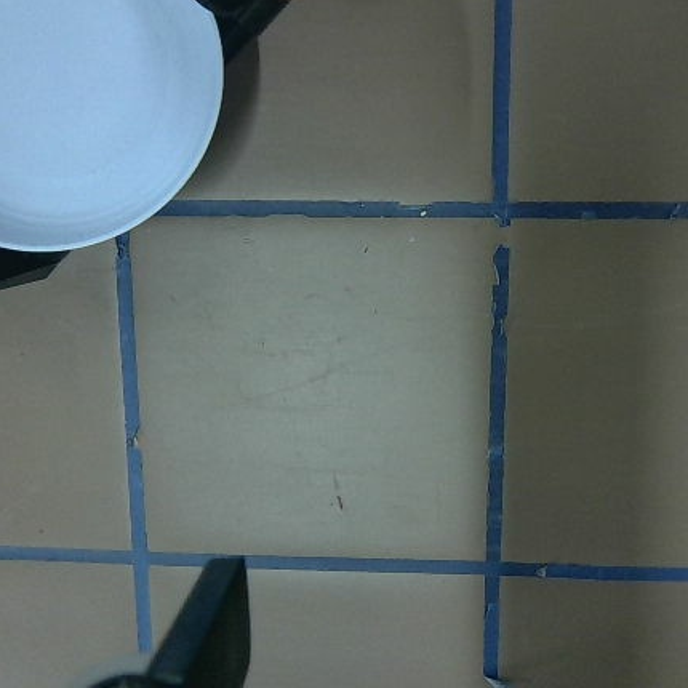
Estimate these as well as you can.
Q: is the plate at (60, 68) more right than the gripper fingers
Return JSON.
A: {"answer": false}
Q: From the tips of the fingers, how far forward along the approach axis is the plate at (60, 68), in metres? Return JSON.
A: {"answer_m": 0.303}
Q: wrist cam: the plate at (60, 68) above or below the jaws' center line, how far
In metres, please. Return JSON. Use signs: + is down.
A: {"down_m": -0.167}
